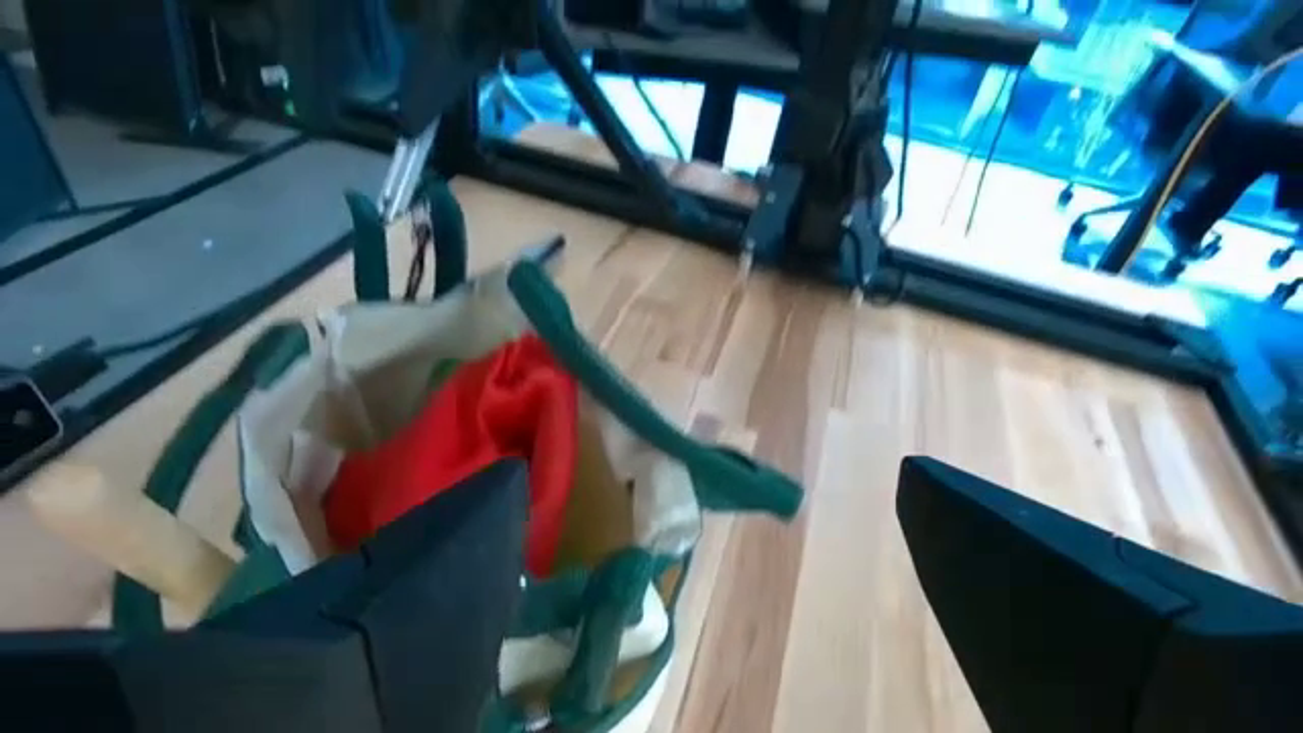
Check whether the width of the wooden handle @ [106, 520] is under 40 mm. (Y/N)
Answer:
Y
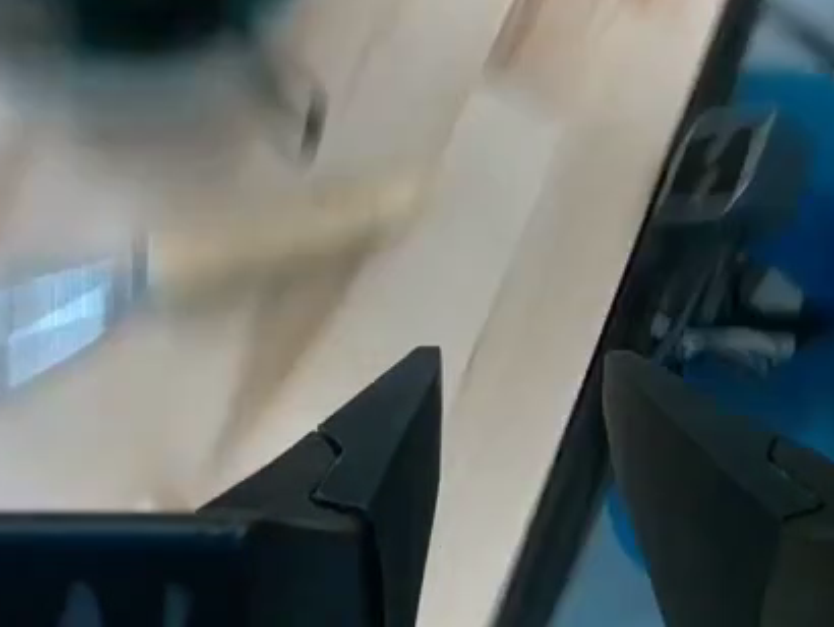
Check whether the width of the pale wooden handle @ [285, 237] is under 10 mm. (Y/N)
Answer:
N
